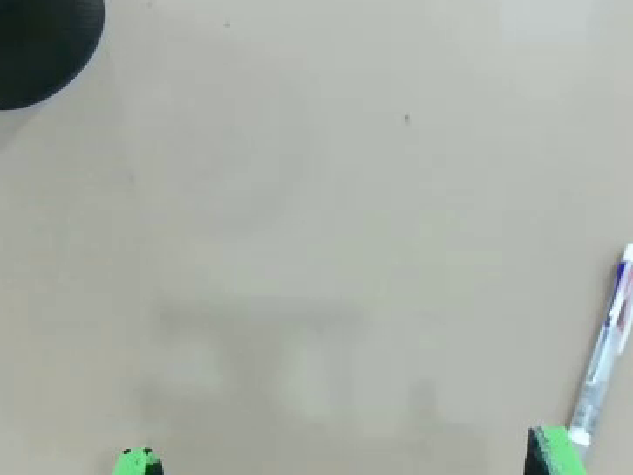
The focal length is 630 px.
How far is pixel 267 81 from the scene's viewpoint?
0.854 feet

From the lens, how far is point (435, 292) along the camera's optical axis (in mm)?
250

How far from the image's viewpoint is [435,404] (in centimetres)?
24.2

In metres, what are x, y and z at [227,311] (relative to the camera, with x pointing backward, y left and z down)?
(-0.240, 0.034, 0.028)

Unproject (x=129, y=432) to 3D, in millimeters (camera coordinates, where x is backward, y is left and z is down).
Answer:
(-227, 72, 73)

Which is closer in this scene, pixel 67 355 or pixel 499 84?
pixel 67 355

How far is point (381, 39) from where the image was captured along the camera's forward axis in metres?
0.270

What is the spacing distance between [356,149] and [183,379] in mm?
115

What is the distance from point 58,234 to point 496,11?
21.9cm

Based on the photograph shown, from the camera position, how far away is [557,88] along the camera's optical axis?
27.5cm

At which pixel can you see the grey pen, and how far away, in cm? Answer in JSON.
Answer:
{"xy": [607, 343], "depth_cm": 24.7}

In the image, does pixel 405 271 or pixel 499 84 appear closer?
pixel 405 271

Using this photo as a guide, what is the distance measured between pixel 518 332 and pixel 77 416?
181 millimetres

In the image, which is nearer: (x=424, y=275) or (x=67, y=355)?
(x=67, y=355)

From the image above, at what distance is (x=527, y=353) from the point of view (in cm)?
25.0

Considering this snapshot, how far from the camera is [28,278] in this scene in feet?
0.769

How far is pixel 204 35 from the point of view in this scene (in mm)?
262
